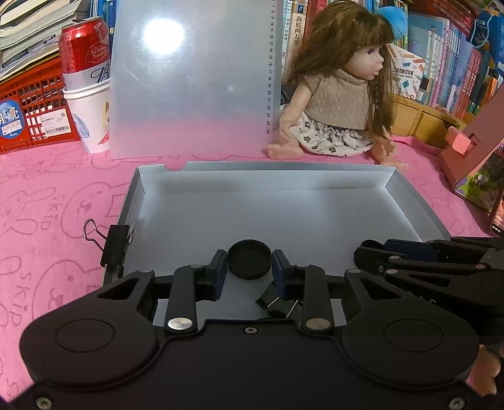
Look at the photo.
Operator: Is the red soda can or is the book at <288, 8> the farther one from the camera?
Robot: the book
